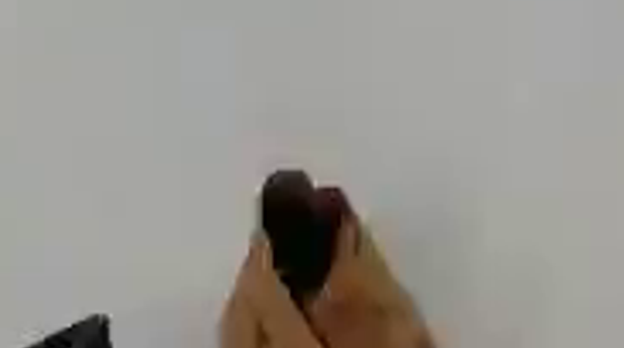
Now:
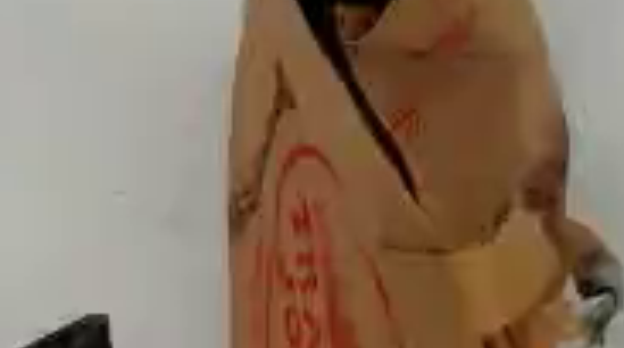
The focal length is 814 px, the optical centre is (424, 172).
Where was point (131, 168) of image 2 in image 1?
out of view
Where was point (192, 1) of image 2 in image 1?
[190, 288]
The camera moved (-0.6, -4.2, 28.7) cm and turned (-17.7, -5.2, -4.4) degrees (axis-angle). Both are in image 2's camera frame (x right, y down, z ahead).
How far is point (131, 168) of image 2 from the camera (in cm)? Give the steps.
In image 1: out of view, so can't triangulate
Depth ~ 52.0 cm
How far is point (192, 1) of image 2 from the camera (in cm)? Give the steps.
In image 1: (190, 288)
Lens distortion: small
Corrected for the turn = (190, 288) rotated by (17.7, 5.2, 4.4) degrees = (269, 19)
Parallax in x = 269 - 192 = 77 px
Pixels from centre = 269 - 424 = -155 px
Depth = (focal length * move right - pixels from centre * move ahead) / parallax = (814 * (-0.6) - (-155) * 28.7) / 77 = (-488.4 - (-4448.5)) / 77 = 3960.1 / 77 = 51.4 cm
